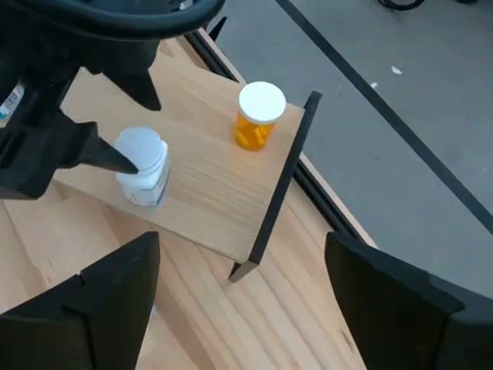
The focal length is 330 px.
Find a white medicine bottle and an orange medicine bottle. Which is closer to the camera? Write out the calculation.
White medicine bottle: at (141, 145), depth ~ 27.2 cm
Orange medicine bottle: at (262, 99), depth ~ 31.5 cm
Compare the depths: 27.2 < 31.5
Answer: white medicine bottle
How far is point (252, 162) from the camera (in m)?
0.365
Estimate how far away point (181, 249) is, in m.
0.471
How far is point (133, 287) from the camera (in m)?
0.079
